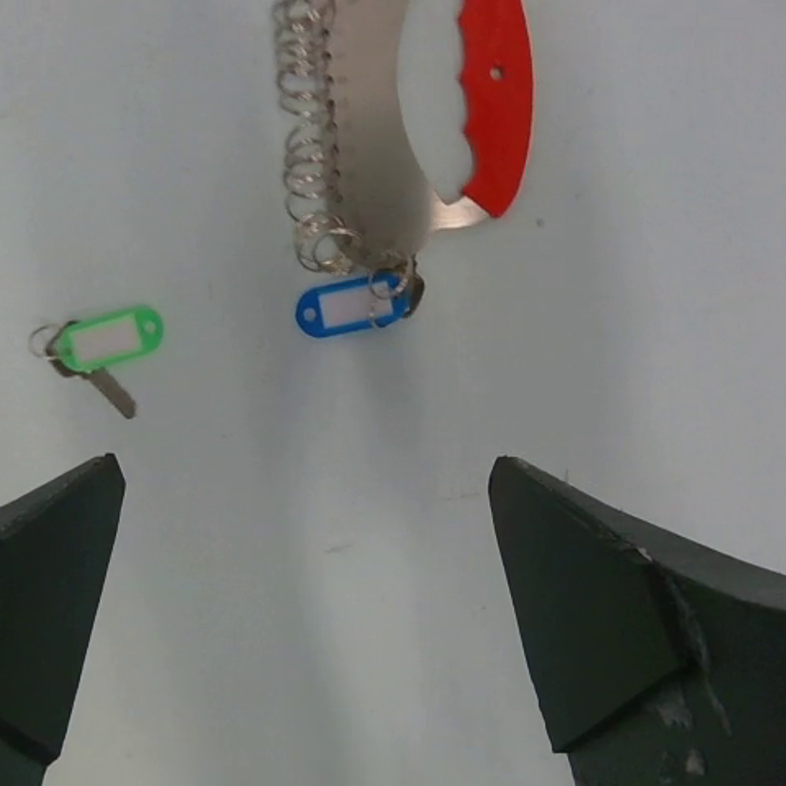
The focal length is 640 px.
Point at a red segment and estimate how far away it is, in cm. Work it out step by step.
Pixel: (496, 53)
Edges: (469, 109), (533, 107)
Span in the image = √((533 − 469)² + (109 − 107)²) = 64 px
Real span ≈ 2.6 cm
Depth = focal length × real span / span in the image = 640 × 2.6 / 64 = 26.0 cm
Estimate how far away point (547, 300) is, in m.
0.28
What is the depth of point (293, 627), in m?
0.29
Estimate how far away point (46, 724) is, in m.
0.11
